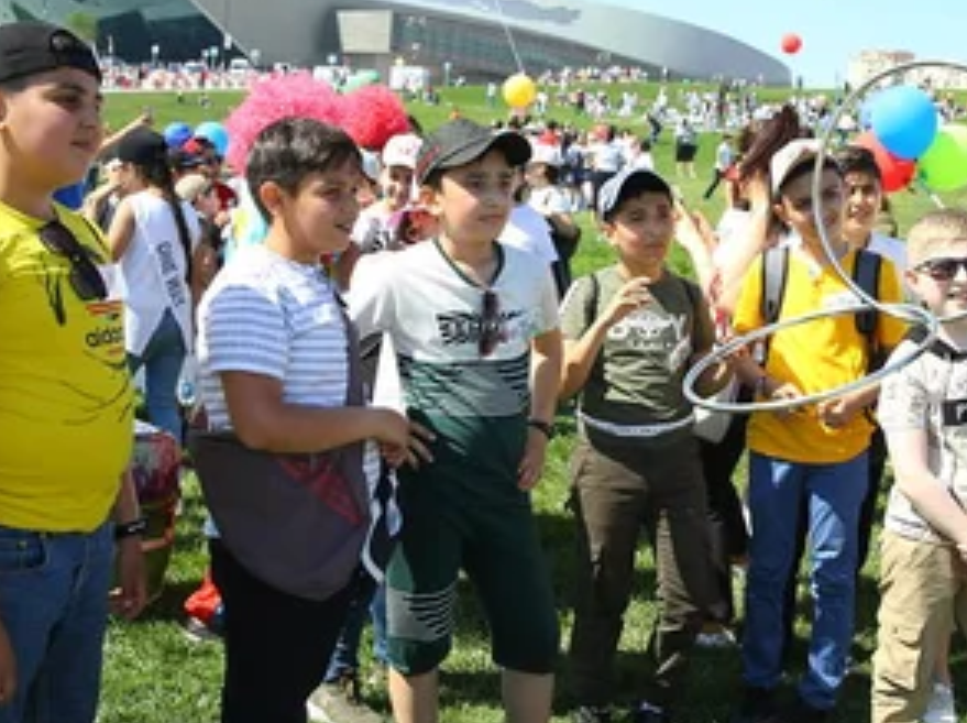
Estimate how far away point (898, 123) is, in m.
5.680
